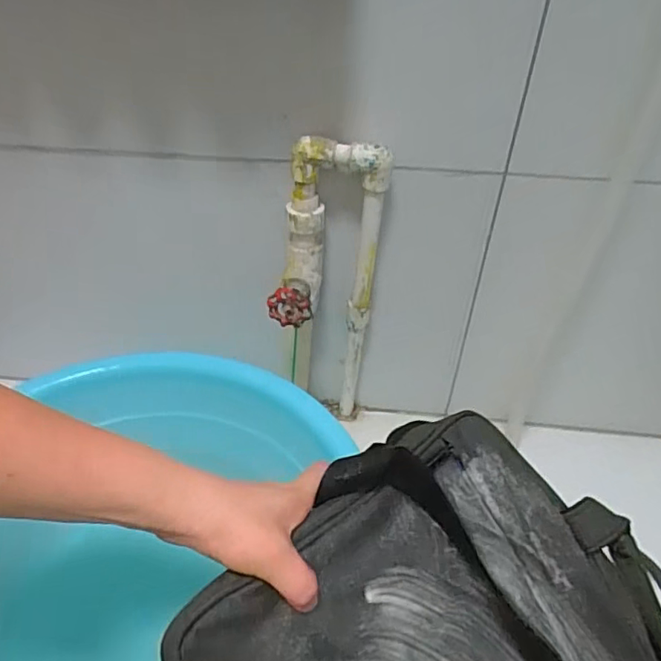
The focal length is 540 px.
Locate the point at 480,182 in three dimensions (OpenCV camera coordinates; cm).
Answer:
(15.3, -15.1, 55.7)

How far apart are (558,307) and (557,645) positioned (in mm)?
379

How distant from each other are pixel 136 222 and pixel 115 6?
9.15 inches

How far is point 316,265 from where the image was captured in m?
0.608

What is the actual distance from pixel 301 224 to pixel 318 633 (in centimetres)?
37.9

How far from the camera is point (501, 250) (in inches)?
24.17

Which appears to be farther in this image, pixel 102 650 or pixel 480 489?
pixel 102 650

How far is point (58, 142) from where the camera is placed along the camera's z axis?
1.836 feet

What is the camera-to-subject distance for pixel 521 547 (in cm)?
40.5

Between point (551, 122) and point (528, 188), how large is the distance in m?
0.067

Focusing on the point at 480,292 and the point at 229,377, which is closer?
the point at 229,377

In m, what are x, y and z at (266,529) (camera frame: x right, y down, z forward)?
(-0.038, 0.120, 0.326)

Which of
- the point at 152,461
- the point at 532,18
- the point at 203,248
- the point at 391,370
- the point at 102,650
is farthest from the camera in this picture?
the point at 391,370

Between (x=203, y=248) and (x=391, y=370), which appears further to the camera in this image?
(x=391, y=370)

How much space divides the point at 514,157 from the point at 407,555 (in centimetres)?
38.1

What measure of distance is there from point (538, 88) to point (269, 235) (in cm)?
33.5

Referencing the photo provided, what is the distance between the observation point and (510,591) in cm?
39.1

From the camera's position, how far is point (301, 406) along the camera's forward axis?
1.934 feet

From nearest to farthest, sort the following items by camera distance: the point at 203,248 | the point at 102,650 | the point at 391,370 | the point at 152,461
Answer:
the point at 152,461, the point at 102,650, the point at 203,248, the point at 391,370

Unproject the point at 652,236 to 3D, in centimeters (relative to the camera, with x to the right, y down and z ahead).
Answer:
(33.6, -9.8, 57.2)

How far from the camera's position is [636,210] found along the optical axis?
554 mm

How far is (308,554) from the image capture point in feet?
1.148

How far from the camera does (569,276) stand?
62.1 centimetres
